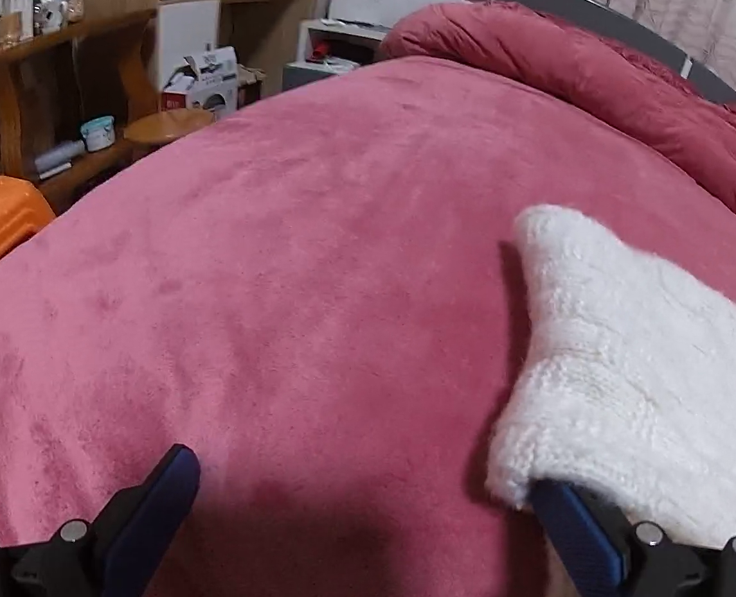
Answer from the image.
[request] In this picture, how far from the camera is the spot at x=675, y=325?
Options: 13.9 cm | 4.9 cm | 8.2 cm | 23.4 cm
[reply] 13.9 cm
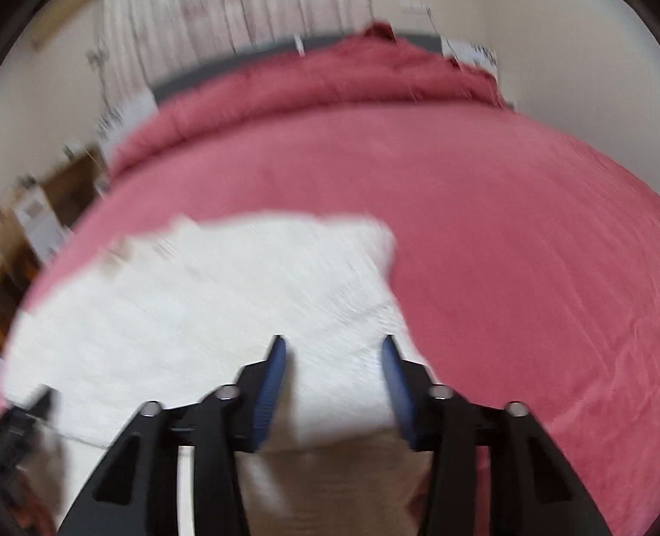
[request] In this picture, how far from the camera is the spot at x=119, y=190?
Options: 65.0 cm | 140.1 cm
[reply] 65.0 cm
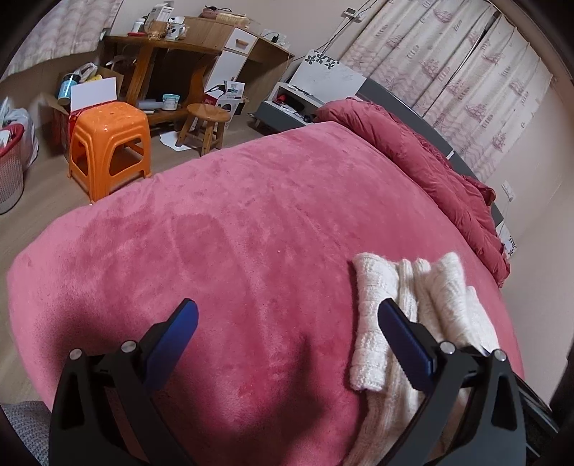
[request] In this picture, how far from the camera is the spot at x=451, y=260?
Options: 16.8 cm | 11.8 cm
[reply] 16.8 cm
